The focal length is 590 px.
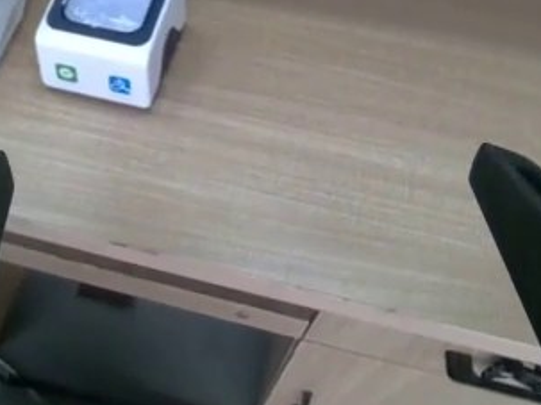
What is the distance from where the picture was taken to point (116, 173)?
43.0cm

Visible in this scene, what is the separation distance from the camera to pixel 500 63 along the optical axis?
1.773 ft

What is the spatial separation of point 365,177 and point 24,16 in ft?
1.077

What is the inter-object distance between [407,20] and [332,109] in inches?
5.25

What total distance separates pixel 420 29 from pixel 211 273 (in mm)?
305

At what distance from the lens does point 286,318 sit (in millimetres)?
502

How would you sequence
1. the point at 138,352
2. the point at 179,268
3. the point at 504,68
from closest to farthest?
the point at 179,268
the point at 504,68
the point at 138,352

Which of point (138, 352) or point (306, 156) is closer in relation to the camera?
point (306, 156)

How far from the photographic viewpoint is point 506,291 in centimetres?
43.2

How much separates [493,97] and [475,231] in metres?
0.135

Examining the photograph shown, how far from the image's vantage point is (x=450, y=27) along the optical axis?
1.821ft

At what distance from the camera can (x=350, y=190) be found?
45.2 cm

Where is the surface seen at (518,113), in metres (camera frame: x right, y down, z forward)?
(0.204, -0.075, 0.513)

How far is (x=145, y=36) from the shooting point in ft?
1.405

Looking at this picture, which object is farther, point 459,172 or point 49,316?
point 49,316

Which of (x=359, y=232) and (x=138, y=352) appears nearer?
(x=359, y=232)

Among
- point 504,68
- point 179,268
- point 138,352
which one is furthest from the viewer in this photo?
point 138,352

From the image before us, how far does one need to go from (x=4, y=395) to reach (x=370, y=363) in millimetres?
720

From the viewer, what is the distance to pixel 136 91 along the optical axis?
0.447 metres

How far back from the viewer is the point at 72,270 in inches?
20.37

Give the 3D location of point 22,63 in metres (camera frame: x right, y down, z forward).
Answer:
(-0.210, -0.119, 0.469)

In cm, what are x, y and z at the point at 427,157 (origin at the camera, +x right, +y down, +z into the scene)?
(12.1, -3.5, 47.6)

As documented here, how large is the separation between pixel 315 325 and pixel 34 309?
2.436ft
